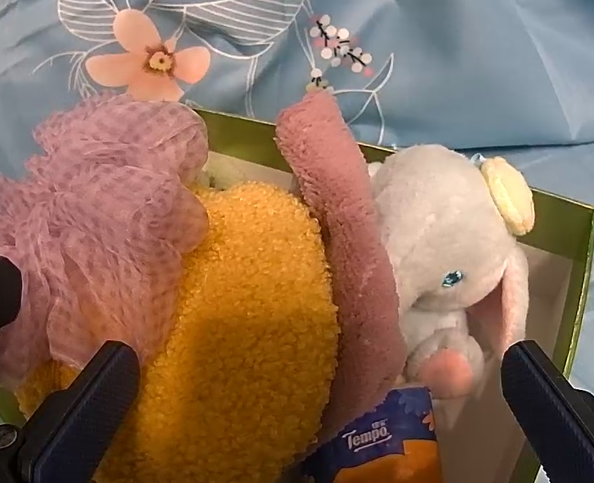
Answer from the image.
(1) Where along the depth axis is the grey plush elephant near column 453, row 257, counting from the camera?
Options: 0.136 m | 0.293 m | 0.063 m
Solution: 0.136 m
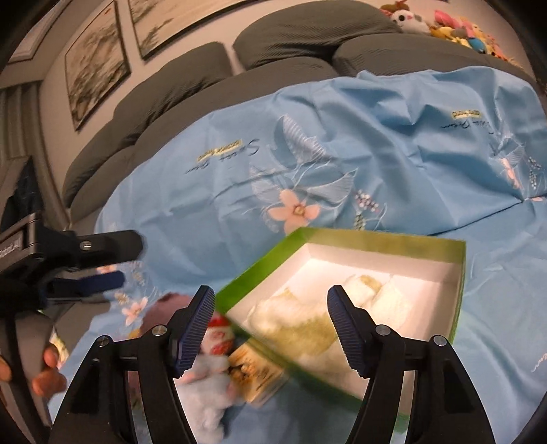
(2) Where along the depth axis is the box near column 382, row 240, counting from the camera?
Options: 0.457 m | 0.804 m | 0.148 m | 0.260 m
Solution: 0.260 m
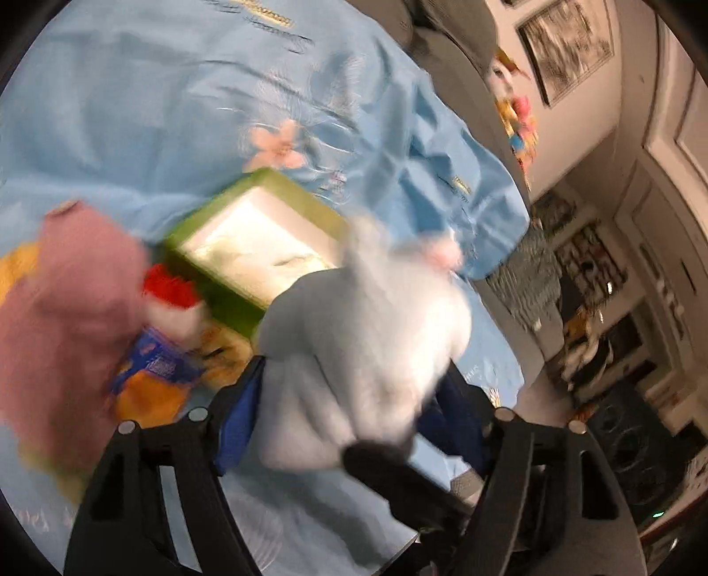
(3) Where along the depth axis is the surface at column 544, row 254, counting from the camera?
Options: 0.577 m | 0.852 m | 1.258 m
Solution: 1.258 m
